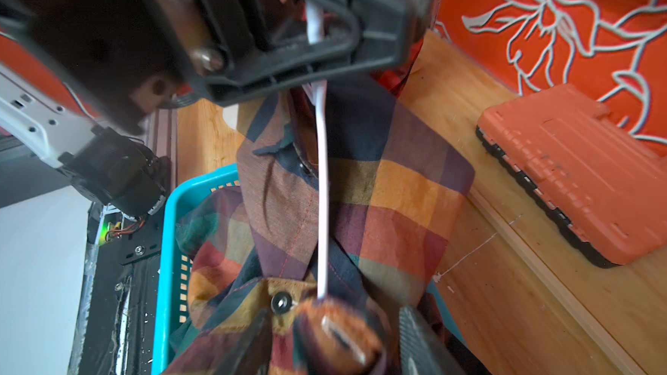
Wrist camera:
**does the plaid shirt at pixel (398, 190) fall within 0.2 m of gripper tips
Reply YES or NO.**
YES

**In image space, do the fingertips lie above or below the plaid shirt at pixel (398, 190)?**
below

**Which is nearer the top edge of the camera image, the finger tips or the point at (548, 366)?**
the finger tips

